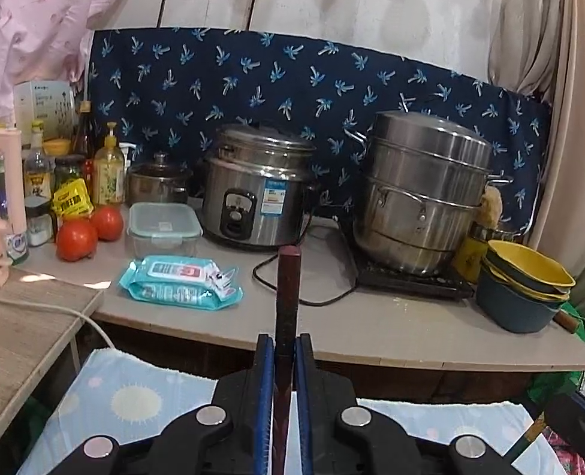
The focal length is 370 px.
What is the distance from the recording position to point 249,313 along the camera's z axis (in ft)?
1.95

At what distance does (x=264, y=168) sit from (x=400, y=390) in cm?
53.8

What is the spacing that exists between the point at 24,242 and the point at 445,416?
2.613 feet

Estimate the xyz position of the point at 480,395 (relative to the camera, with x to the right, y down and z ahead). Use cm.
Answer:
(46.1, 38.0, 75.6)

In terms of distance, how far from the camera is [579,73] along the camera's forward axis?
0.79 meters

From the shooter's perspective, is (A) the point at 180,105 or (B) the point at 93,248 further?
(A) the point at 180,105

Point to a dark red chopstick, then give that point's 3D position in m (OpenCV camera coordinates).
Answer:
(285, 315), at (-0.002, 0.024, 0.110)

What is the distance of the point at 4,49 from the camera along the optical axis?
562 millimetres

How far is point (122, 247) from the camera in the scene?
719 millimetres

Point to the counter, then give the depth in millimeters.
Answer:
(403,333), 623 millimeters

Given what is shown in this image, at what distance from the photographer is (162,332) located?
0.52 metres

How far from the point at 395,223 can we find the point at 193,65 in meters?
0.70

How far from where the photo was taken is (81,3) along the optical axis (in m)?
0.71

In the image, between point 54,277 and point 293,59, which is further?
point 293,59

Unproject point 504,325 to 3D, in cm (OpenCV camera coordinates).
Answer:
(46.6, 18.9, 69.5)

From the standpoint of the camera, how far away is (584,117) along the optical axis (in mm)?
815

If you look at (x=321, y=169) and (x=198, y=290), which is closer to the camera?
(x=198, y=290)

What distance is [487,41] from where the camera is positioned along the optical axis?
1.01 m

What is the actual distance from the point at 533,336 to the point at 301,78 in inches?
34.58
